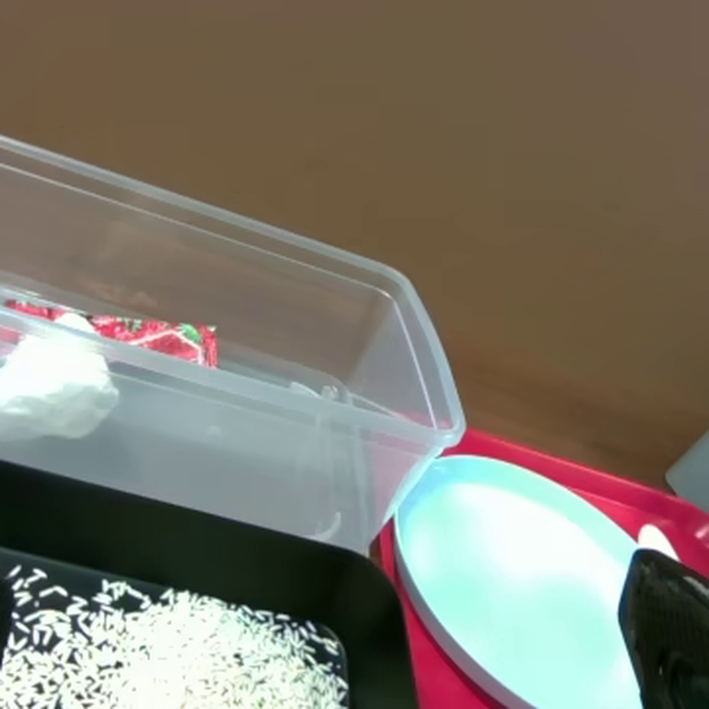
**What's the remaining forward stroke to the pale blue plate located at 515,554?**
About 22.1 cm.

**how far left or right do the fingers have to go to be in line with the red snack wrapper located at 186,341**
Left: 8.7 cm.

**Is the gripper lined up with the white tissue located at 50,394 to within 5 cm? (yes/no)**
No.

**Could you work out how far sideways the hand has to go to line up with the pale blue plate located at 515,554?**
Right: 11.9 cm.

**Along the approach vector, what's the offset from the TCP to the red snack wrapper located at 186,341?**
About 31.4 cm.

